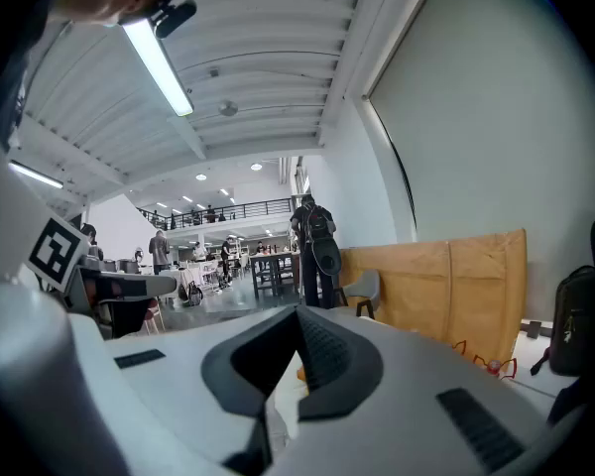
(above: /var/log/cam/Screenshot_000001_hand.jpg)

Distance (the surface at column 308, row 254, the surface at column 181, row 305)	8.3 feet
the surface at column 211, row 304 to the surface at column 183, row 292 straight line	1.9 feet
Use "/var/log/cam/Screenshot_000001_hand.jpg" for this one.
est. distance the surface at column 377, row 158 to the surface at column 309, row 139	4.9 feet
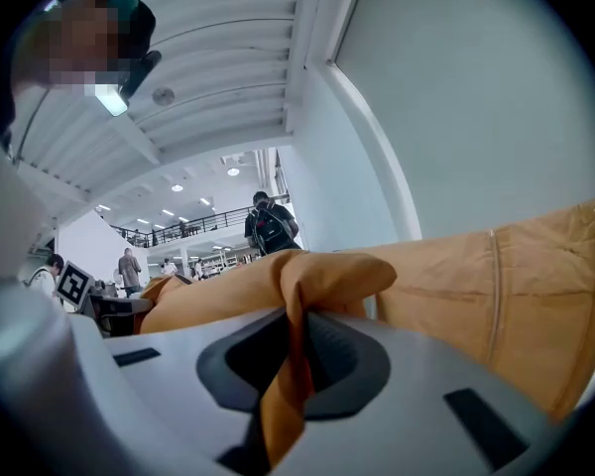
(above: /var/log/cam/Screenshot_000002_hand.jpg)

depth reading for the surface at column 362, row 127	2.4 feet
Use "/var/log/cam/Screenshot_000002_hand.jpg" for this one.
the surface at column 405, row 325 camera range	2.1 feet
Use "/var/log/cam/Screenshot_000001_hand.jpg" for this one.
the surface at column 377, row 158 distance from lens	3.6 feet
